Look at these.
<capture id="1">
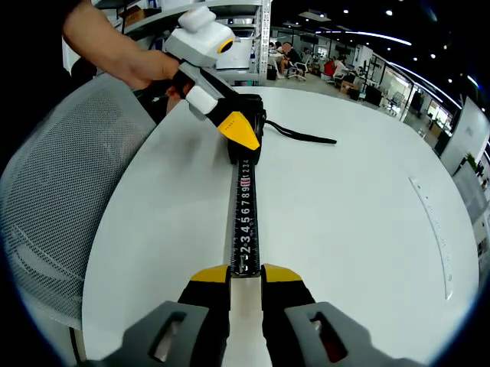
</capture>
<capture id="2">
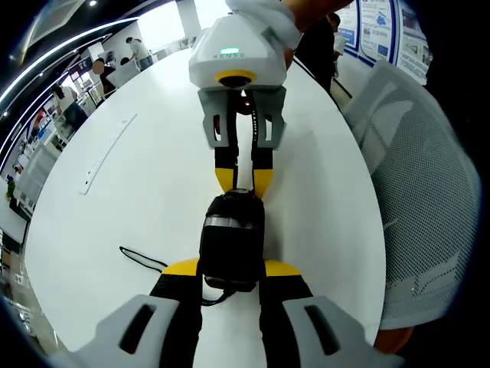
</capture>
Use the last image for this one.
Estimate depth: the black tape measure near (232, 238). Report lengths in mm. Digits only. 98
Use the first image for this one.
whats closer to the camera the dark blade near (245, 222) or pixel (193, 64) dark blade near (245, 222)
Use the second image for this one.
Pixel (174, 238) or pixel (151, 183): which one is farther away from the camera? pixel (151, 183)
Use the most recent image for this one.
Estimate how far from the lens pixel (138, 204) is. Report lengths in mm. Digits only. 220
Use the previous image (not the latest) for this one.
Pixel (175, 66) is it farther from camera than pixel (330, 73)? Nope.
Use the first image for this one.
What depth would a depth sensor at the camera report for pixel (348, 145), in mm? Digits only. 273
